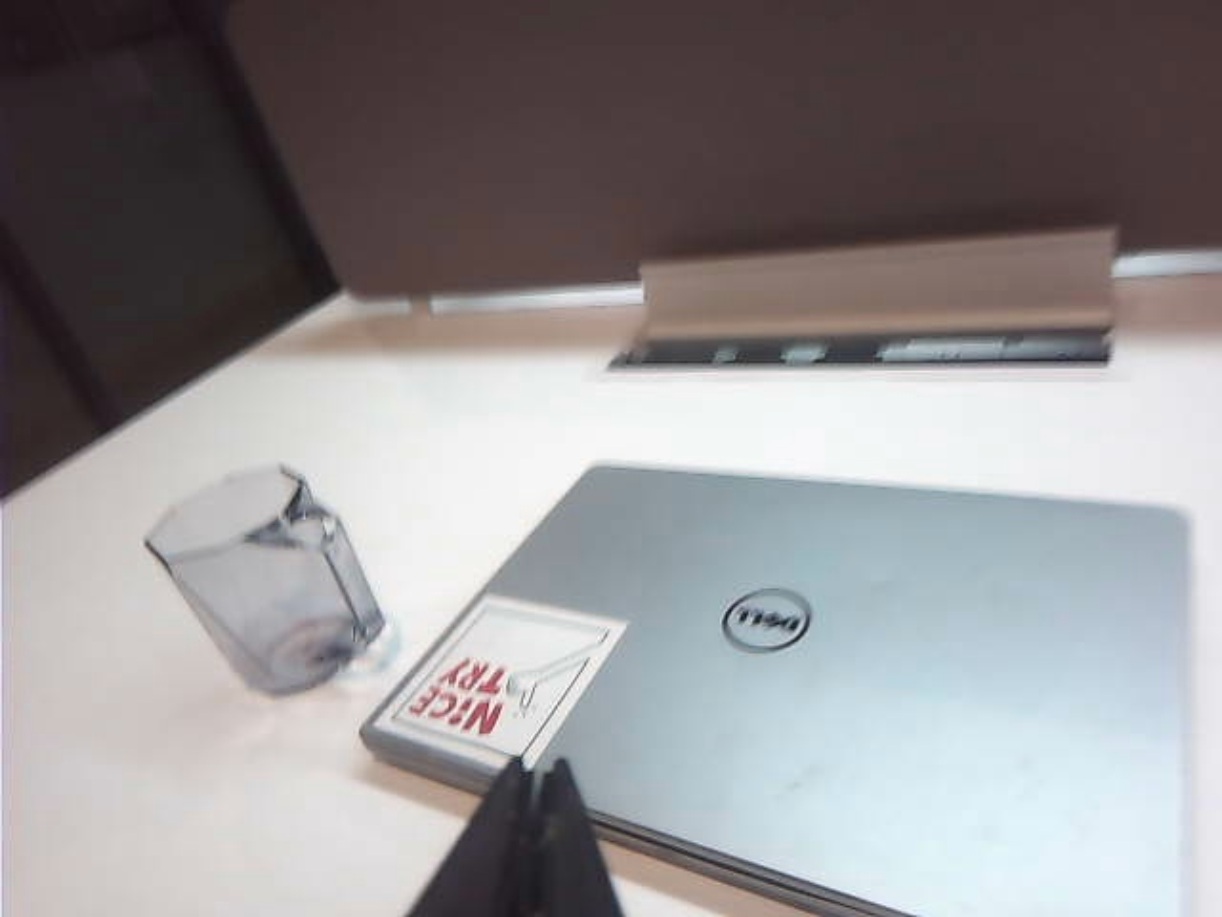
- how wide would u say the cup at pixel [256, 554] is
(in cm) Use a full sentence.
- Edge to edge, the cup at pixel [256, 554] spans 9.0 cm.
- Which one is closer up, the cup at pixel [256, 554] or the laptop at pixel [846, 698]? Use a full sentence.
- Of the cup at pixel [256, 554] and the laptop at pixel [846, 698], the camera is closer to the laptop.
